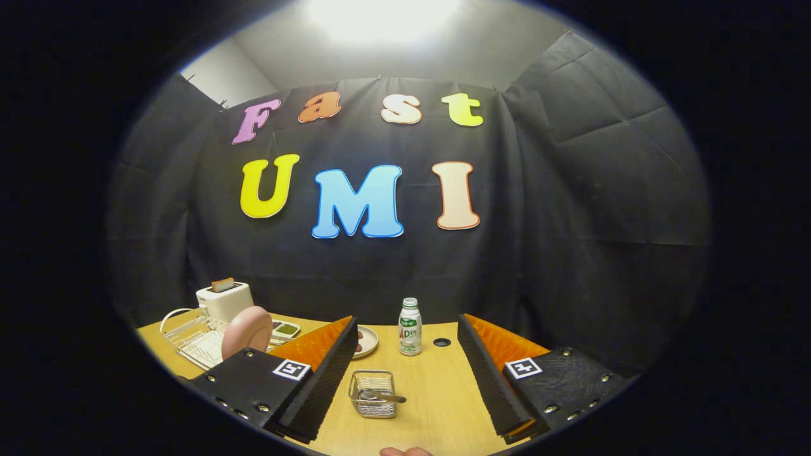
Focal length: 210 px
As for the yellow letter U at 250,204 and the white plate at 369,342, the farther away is the yellow letter U.
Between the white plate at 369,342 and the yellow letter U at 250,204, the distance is 0.786m.
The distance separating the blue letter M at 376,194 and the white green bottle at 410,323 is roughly 0.513m.
